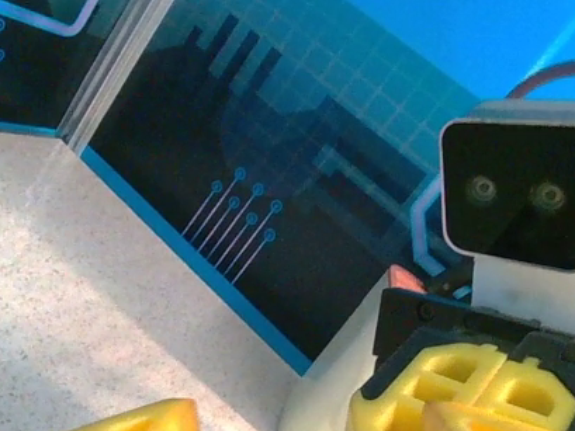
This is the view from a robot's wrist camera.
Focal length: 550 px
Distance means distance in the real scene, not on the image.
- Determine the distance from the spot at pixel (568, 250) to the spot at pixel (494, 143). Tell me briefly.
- Close to 3.5 cm.
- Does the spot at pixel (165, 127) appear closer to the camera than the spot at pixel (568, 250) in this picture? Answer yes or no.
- No.
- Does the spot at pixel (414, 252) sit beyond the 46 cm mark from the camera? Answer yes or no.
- Yes.
